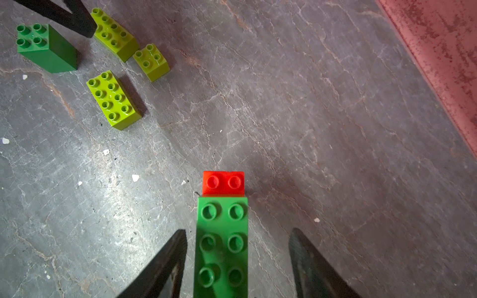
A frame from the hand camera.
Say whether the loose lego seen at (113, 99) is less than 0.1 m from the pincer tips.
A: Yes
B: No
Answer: B
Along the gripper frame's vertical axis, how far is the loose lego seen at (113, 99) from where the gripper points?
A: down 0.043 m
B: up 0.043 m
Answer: B
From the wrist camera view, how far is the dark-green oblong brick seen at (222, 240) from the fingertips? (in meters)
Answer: 0.010 m
